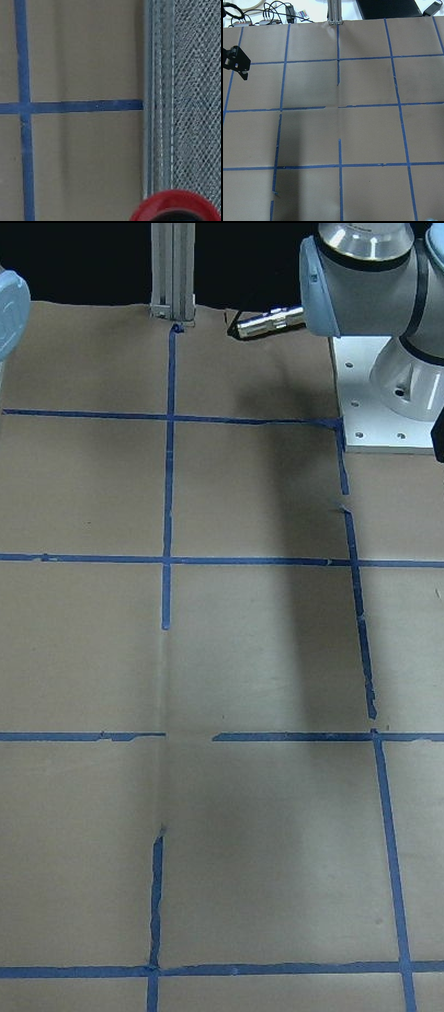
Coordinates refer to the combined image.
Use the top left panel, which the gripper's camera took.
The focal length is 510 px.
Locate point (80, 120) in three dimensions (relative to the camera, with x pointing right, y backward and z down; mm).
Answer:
(-27, -464, 9)

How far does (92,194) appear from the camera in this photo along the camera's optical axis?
0.47 m

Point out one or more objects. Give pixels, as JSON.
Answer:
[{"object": "shelf", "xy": [149, 68]}]

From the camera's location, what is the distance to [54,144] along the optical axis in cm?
46.6

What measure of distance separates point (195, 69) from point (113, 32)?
8.1 cm

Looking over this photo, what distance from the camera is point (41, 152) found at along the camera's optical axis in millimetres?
467

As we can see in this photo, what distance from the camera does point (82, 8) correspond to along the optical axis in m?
0.45

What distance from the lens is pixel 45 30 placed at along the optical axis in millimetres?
450

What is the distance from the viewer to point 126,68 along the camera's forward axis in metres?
0.46

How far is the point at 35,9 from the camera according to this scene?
0.45 metres

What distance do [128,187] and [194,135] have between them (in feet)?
0.26

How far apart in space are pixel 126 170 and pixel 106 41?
0.12 meters

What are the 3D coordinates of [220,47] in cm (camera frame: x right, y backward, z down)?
(9.9, -45.1, -5.7)

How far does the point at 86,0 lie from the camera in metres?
0.45
